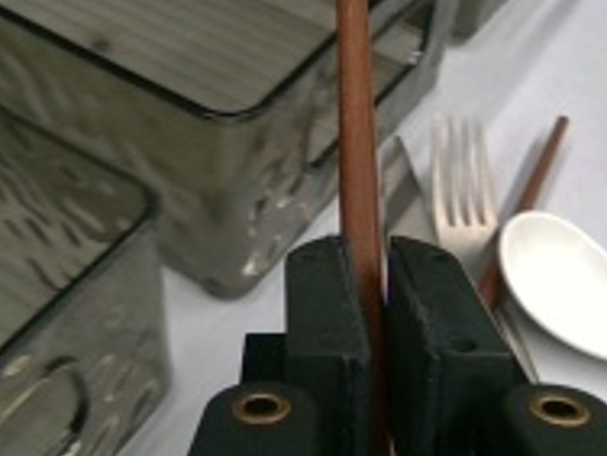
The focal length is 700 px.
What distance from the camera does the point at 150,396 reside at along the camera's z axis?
192 millimetres

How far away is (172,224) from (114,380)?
0.060 meters

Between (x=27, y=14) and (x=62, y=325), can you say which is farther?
(x=27, y=14)

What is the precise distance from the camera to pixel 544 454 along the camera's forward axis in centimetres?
6.1

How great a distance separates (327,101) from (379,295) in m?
0.122

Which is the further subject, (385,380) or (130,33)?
(130,33)

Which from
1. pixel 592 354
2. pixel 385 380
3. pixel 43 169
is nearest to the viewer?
pixel 385 380

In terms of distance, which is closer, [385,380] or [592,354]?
[385,380]

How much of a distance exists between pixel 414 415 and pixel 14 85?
181mm

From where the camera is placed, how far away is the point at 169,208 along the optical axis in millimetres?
208

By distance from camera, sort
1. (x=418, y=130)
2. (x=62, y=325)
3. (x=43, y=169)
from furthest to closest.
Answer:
(x=418, y=130) > (x=43, y=169) > (x=62, y=325)

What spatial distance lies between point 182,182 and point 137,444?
74 mm

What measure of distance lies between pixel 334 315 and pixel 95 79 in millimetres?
130

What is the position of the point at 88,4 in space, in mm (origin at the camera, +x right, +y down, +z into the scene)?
(-100, -103, 329)

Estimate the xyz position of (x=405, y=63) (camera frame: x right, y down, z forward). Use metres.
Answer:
(0.037, -0.060, 0.259)

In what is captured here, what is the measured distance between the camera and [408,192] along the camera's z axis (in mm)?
256

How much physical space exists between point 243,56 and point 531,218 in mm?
148

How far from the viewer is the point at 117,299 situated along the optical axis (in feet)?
0.491

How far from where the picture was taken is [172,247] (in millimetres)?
221

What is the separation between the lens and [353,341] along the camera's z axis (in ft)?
0.244

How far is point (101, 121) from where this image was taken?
0.648ft

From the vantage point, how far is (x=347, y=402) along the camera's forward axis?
0.238ft

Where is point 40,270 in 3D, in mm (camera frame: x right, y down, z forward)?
(-82, 13, 217)
